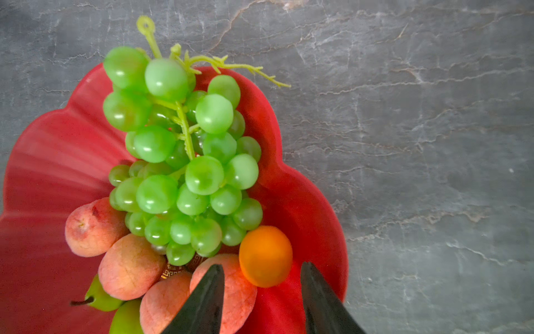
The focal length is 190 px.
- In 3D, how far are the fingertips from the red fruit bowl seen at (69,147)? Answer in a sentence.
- From the fingertips, the distance to the red fruit bowl comes to 7 in.
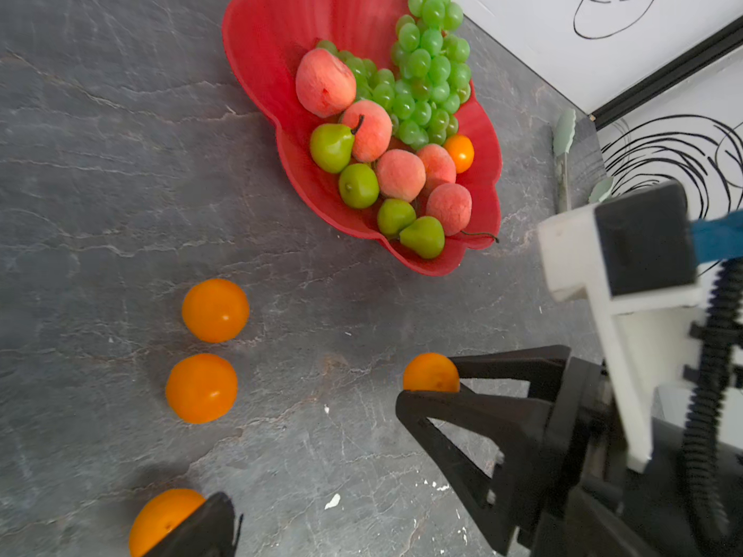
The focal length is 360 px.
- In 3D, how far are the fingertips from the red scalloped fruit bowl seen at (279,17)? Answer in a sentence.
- From the fingertips, the distance to the red scalloped fruit bowl comes to 11 in.
